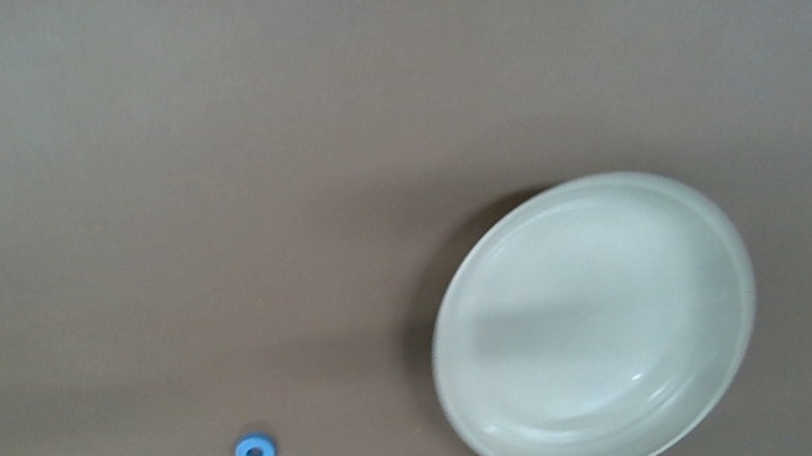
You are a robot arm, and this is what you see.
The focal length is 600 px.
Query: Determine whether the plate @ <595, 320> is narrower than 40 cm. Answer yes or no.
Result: Yes
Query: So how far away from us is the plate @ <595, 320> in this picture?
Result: Approximately 37.6 cm
